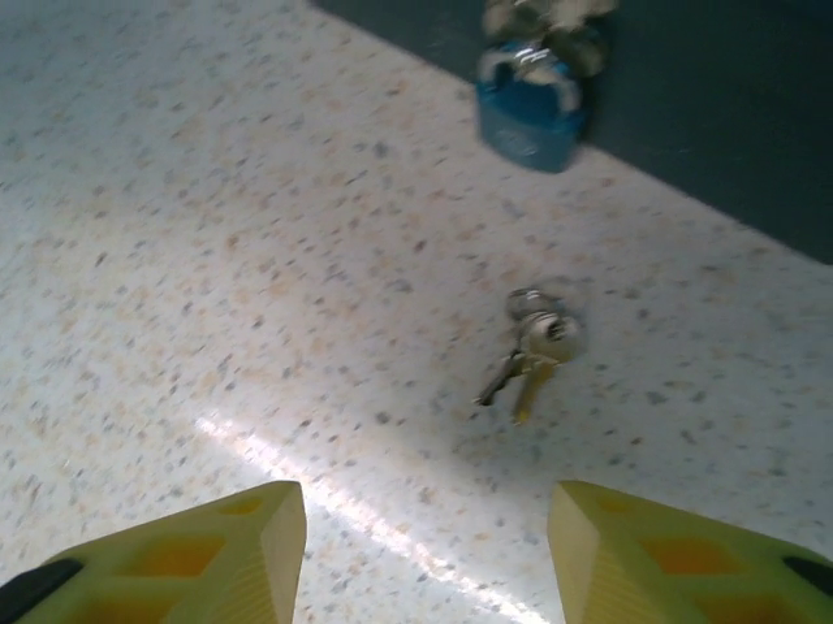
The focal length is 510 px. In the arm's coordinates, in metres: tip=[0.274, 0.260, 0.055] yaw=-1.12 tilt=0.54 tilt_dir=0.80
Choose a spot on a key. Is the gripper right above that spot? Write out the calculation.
Key: pixel (534, 349)
Spot straight below the gripper: (458, 452)
Gap right in the image ~ 0.020 m
Gap up in the image ~ 0.028 m
Image right, in the arm's axes = (cos(yaw), sin(yaw)) = (cos(-1.12), sin(-1.12)) = (0.436, -0.900)
Image up, in the arm's axes = (-sin(yaw), cos(yaw)) = (0.900, 0.436)
Move = gap right * image right + gap up * image up = 0.020 * (0.436, -0.900) + 0.028 * (0.900, 0.436) = (0.034, -0.006) m
New position = tip + move = (0.274, 0.260) + (0.034, -0.006) = (0.308, 0.254) m
Distance to move = sqrt(0.034**2 + (-0.006)**2) = 0.035 m
Lined up (within 0.02 m)? 0.035 >= 0.02, so no
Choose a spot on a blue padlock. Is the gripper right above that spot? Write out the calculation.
Blue padlock: pixel (527, 115)
Spot straight below the gripper: (458, 452)
Gap right in the image ~ 0.019 m
Gap up in the image ~ 0.079 m
Image right, in the arm's axes = (cos(yaw), sin(yaw)) = (cos(-1.12), sin(-1.12)) = (0.436, -0.900)
Image up, in the arm's axes = (-sin(yaw), cos(yaw)) = (0.900, 0.436)
Move = gap right * image right + gap up * image up = 0.019 * (0.436, -0.900) + 0.079 * (0.900, 0.436) = (0.079, 0.017) m
New position = tip + move = (0.274, 0.260) + (0.079, 0.017) = (0.353, 0.277) m
Distance to move = sqrt(0.079**2 + 0.017**2) = 0.081 m
Lined up (within 0.02 m)? 0.081 >= 0.02, so no
